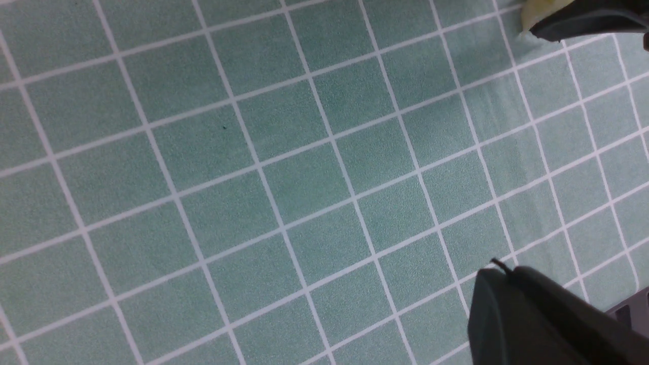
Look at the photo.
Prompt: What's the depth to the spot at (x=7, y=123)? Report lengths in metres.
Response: Roughly 0.230m.

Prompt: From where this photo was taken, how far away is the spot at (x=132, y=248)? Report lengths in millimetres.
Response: I'd say 247mm.

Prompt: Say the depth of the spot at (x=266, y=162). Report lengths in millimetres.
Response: Approximately 270mm.

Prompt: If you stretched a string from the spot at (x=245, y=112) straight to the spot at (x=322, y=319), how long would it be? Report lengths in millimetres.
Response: Roughly 132mm.

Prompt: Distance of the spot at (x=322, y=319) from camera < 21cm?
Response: No.

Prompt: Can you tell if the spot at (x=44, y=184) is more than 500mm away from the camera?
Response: No.

